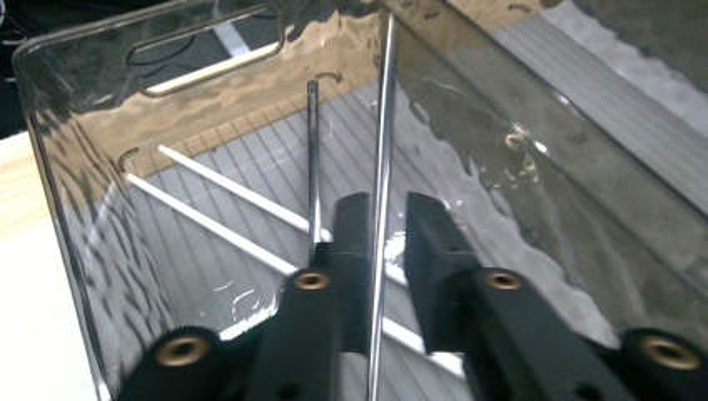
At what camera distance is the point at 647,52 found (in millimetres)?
244

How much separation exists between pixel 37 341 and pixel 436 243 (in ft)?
0.63

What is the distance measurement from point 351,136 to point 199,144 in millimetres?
92

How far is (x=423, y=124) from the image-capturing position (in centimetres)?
18.8

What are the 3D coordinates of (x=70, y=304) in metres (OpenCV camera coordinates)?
(-0.136, 0.050, 0.173)

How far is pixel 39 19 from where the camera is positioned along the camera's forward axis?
3.848ft

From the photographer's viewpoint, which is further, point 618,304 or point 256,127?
point 256,127

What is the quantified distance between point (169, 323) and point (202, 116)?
0.12 m

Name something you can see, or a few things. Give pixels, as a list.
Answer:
- thin metal rod (383, 167)

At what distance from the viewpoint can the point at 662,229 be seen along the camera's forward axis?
13.1 centimetres

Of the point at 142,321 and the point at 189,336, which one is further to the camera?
the point at 142,321

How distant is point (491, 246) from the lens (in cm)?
18.4

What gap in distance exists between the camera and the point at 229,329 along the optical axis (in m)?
0.17

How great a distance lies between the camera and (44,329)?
0.17 m

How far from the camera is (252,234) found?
19.1cm

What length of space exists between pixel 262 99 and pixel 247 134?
0.03 metres

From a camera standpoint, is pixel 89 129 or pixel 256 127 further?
pixel 256 127

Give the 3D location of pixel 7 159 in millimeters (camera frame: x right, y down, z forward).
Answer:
(-207, -25, 215)
